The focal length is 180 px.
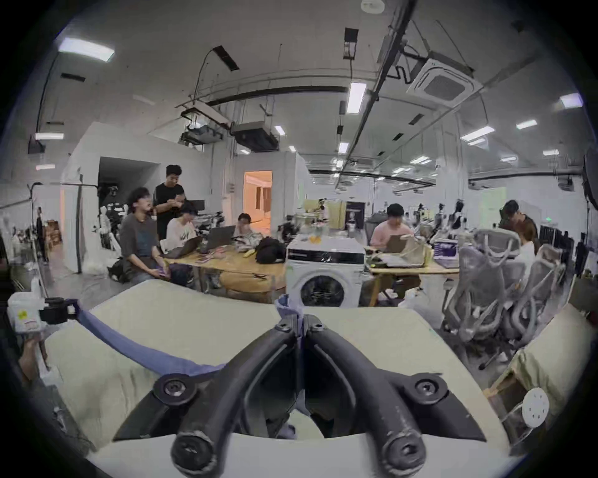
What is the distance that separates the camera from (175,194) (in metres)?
1.835

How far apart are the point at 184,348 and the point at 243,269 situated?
66.1cm

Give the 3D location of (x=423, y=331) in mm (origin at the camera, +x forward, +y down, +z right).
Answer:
(697, 485, 657)

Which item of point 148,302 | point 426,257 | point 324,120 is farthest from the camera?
point 324,120

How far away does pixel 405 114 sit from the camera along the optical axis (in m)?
5.015

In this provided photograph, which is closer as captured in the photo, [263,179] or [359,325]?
[359,325]

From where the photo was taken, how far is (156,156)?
338.3 cm

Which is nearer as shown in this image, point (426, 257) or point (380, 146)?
point (426, 257)

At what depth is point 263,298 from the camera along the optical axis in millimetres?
1439

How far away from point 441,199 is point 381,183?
2984mm

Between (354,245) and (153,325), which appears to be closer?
(153,325)

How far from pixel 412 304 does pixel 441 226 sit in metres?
2.988

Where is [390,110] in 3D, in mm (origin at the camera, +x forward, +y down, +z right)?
(4972, -4912, 3499)

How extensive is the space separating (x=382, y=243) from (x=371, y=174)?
6831 mm

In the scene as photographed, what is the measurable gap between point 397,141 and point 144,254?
33.150 feet

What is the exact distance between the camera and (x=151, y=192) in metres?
3.710

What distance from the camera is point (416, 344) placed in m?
0.614

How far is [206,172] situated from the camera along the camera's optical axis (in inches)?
214.31

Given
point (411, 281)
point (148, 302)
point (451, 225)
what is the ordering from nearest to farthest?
point (148, 302)
point (411, 281)
point (451, 225)

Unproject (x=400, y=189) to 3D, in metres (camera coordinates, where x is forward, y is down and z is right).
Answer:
(7.053, -2.263, 4.624)

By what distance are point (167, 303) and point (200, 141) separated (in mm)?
5959

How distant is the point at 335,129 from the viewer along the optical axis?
23.506ft

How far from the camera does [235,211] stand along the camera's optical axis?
242.24 inches
